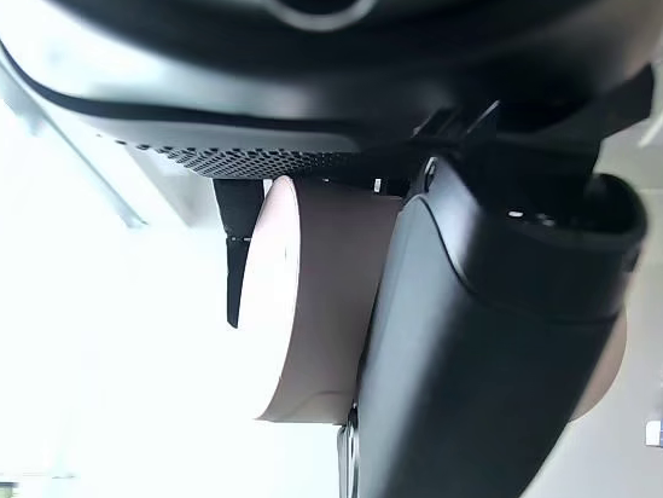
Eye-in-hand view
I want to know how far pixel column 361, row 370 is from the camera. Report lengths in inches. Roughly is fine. 3 in
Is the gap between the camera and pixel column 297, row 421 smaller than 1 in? no
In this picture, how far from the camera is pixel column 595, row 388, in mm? 93 mm
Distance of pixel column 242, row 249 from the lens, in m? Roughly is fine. 0.14 m
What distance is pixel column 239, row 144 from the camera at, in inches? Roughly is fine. 3 in
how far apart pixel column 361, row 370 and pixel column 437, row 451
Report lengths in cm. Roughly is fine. 2 cm
